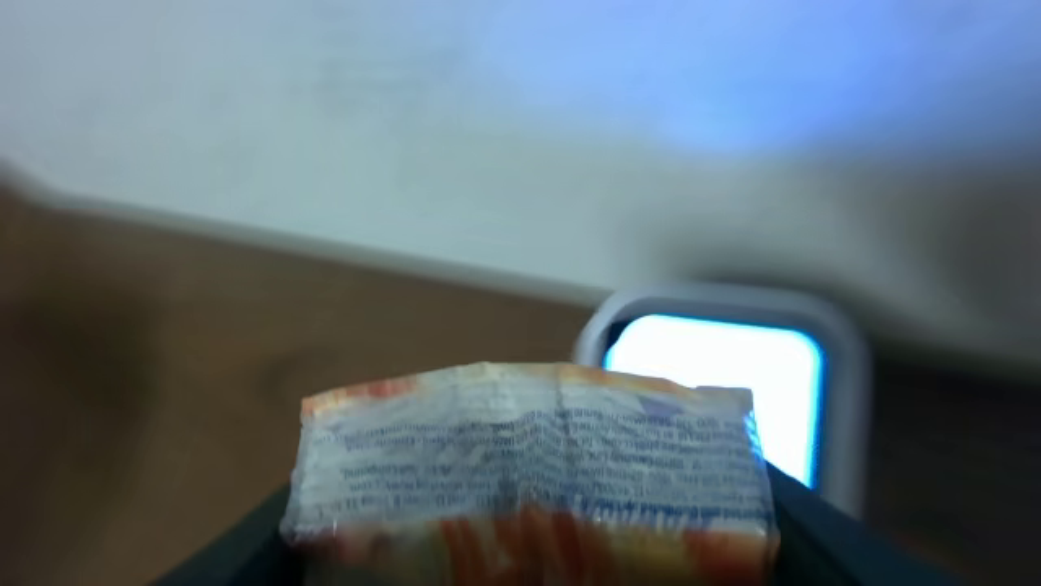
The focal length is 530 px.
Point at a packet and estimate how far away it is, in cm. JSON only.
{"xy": [490, 472], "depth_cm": 6.2}
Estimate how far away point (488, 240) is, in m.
0.295
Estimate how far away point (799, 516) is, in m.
0.064
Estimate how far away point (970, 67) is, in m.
0.131
